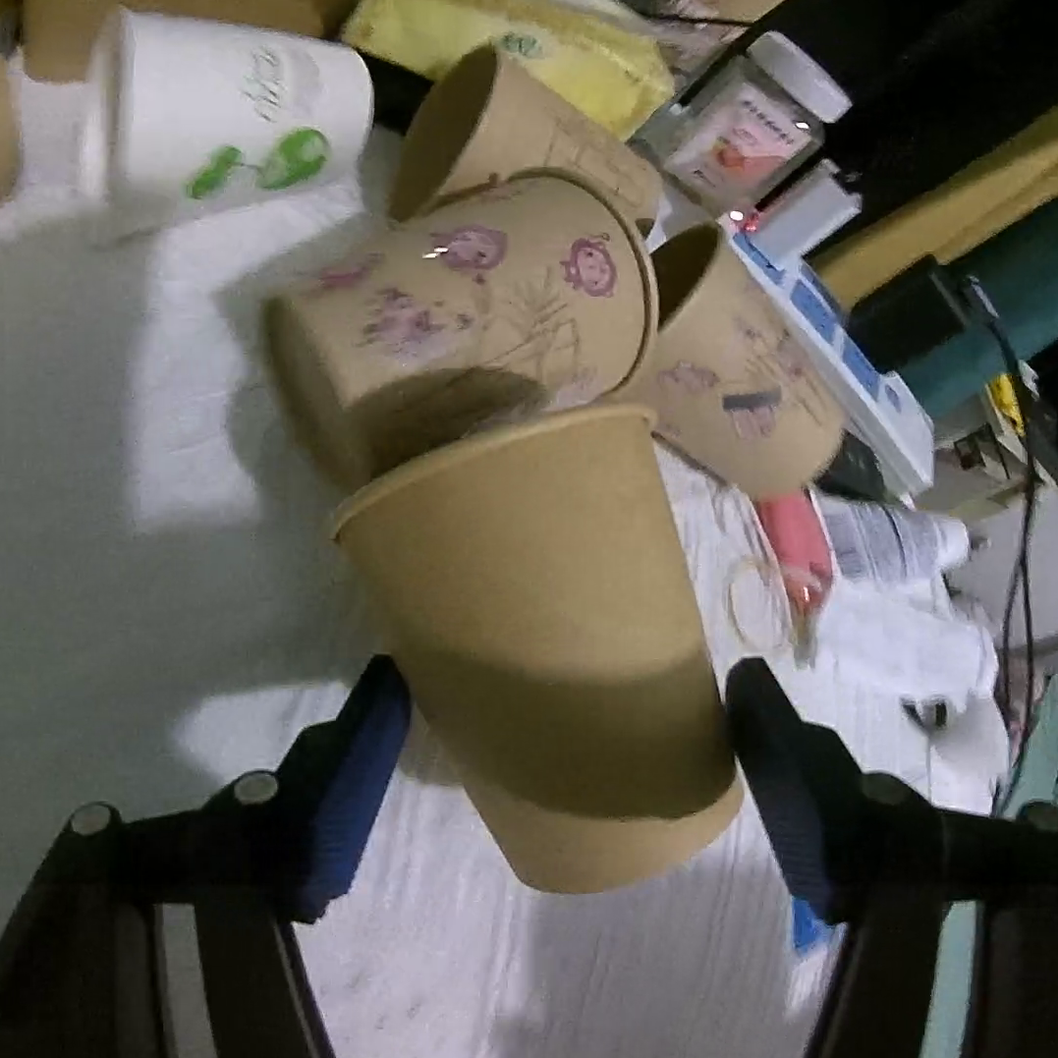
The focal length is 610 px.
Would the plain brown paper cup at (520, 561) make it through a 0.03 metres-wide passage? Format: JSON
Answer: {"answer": false}
